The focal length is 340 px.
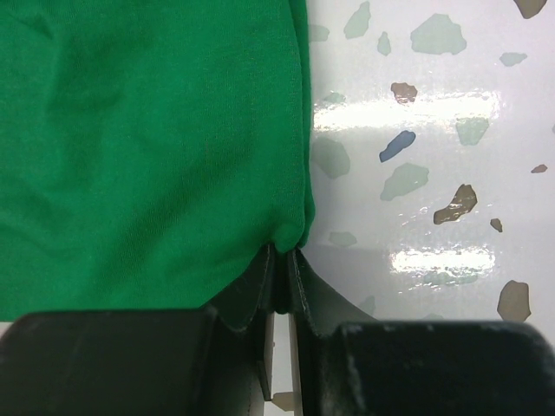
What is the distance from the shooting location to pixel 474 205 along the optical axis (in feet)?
0.440

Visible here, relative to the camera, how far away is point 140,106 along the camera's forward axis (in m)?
0.143

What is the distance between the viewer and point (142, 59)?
0.460 feet

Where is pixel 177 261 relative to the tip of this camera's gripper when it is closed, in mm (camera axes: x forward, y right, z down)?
(1, -46, 3)

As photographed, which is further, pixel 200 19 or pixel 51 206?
pixel 51 206

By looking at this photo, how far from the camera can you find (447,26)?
12.6 cm

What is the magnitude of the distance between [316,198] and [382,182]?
0.028 metres

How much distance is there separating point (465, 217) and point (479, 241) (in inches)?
0.44

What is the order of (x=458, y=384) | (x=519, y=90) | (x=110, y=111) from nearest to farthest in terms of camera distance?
(x=458, y=384) < (x=519, y=90) < (x=110, y=111)

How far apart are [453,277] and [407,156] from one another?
0.176ft

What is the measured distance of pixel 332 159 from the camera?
14.2 cm

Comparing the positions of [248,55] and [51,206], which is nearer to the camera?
[248,55]

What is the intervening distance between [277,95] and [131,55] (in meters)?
0.064

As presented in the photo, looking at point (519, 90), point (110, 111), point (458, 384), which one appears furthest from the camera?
point (110, 111)

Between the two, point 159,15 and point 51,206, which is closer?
point 159,15

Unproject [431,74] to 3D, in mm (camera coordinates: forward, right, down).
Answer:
(129, 56, -53)

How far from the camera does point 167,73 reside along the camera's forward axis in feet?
0.454

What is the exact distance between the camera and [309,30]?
0.135m

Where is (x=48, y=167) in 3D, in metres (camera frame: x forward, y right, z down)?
(0.154, -0.108, -0.021)

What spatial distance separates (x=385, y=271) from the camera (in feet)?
0.477

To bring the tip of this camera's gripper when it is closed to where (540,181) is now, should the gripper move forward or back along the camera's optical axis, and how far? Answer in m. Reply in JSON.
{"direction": "back", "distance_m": 0.021}

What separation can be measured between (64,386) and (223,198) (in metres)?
0.115

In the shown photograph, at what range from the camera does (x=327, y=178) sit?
0.471 feet

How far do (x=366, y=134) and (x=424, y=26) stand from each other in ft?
0.147

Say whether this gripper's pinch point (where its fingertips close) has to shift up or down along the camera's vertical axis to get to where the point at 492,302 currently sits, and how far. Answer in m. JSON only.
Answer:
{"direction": "down", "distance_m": 0.018}

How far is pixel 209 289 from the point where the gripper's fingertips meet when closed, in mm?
37

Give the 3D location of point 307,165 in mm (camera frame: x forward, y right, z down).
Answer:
(141, 9, -20)
